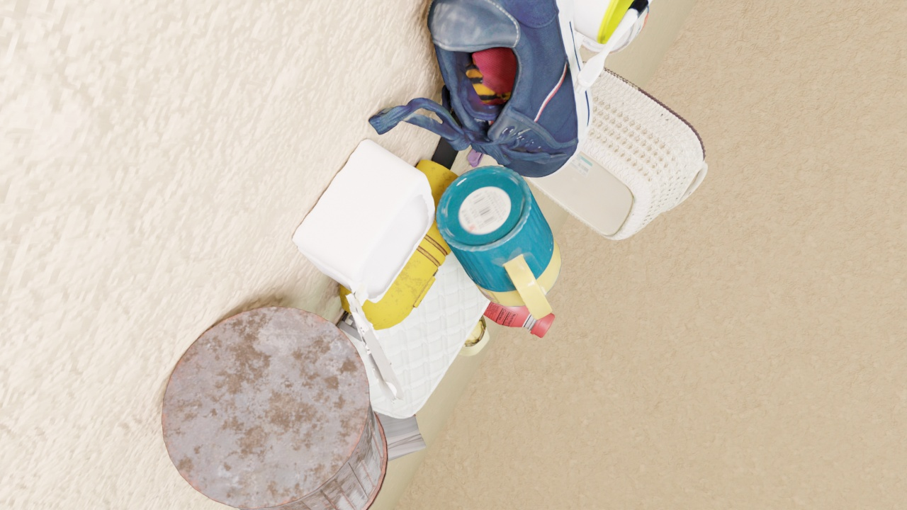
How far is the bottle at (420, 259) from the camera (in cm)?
58.0
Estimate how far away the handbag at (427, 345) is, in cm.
67.6
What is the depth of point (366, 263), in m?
0.429
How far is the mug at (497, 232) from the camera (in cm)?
53.5
